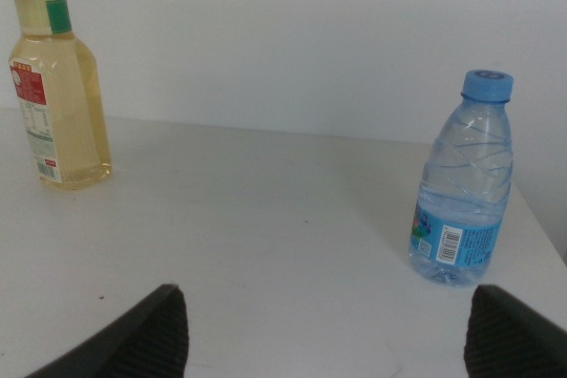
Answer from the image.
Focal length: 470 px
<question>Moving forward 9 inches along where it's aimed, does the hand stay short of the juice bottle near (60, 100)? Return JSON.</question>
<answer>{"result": true}</answer>
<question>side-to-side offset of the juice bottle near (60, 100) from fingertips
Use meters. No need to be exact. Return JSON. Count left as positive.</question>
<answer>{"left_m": 0.23}</answer>
